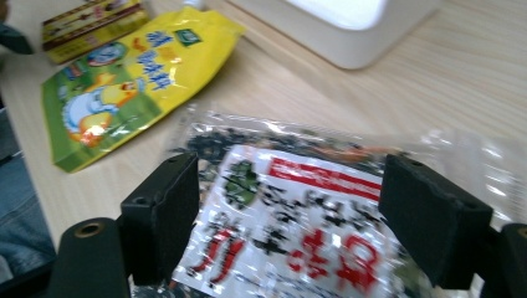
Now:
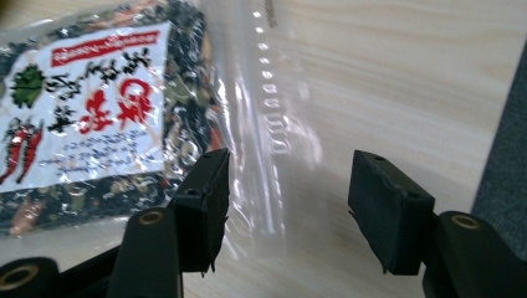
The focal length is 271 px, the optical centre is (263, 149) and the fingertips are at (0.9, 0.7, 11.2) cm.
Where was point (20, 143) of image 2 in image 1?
[221, 241]
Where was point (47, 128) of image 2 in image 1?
[253, 241]
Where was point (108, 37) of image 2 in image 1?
[336, 172]
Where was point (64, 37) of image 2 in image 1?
[286, 150]
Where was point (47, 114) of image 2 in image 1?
[256, 226]
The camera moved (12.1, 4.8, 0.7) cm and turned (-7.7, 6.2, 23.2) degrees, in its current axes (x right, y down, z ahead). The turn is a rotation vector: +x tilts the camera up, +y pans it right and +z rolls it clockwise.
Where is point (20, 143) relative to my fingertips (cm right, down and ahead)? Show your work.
Same point in image 1: (221, 241)
Lens distortion: small
Corrected for the turn = (221, 241) rotated by (7.7, -6.2, -23.2) degrees = (225, 218)
Shift in x = 225 - 20 = 205 px
Pixels from centre = 225 - 263 = -38 px
Depth = (focal length × move right - pixels from centre × move ahead) / shift = (271 × 12.1 - (-38) × 0.7) / 205 = (3279.1 - (-26.6)) / 205 = 3305.7 / 205 = 16.1 cm
Right of the camera ≈ -14.6 cm
Down from the camera ≈ -0.3 cm
Offset = (right, down, depth) - fingertips = (-14.6, -0.3, 16.1) - (0.9, 0.7, 11.2) = (-15.5, -1.0, 4.9) cm
Would the fingertips close on that exact spot? no
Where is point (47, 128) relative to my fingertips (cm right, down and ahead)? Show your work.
Same point in image 1: (253, 241)
Lens distortion: small
Corrected for the turn = (253, 241) rotated by (7.7, -6.2, -23.2) degrees = (254, 205)
Shift in x = 254 - 47 = 207 px
Pixels from centre = 254 - 263 = -9 px
Depth = (focal length × move right - pixels from centre × move ahead) / shift = (271 × 12.1 - (-9) × 0.7) / 207 = (3279.1 - (-6.3)) / 207 = 3285.4 / 207 = 15.9 cm
Right of the camera = (x - centre x) × depth / focal length = (47 - 263) × 15.9 / 271 = -12.7 cm
Down from the camera = (y - centre y) × depth / focal length = (128 - 149) × 15.9 / 271 = -1.2 cm
Offset = (right, down, depth) - fingertips = (-12.7, -1.2, 15.9) - (0.9, 0.7, 11.2) = (-13.6, -1.9, 4.7) cm
Would the fingertips close on that exact spot? no
